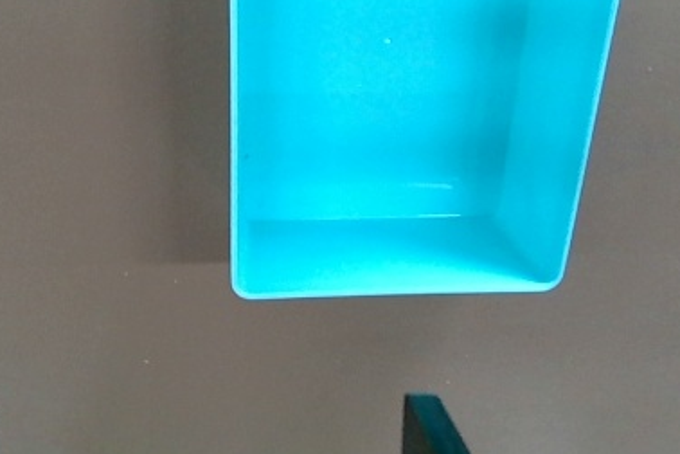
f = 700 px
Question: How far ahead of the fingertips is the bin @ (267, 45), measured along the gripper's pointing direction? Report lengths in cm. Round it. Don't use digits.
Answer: thirty-eight centimetres

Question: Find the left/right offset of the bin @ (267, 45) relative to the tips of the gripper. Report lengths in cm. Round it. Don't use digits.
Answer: right three centimetres

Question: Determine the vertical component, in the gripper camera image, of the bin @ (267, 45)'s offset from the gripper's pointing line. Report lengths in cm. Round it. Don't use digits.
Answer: up ten centimetres

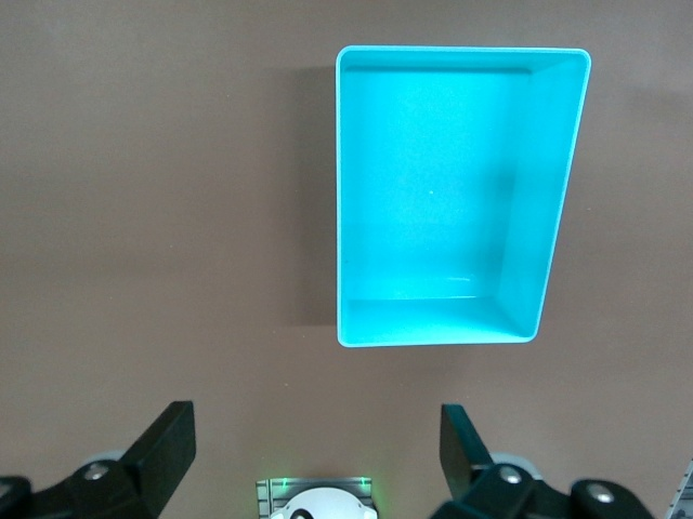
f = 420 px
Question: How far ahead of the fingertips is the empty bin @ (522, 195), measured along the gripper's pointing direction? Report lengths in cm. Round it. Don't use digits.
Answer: thirty-six centimetres

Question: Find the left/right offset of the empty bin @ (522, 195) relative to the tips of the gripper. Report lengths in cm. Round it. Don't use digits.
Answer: right twenty-three centimetres

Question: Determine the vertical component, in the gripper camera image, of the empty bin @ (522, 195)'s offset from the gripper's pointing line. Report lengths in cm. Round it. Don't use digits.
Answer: up ten centimetres

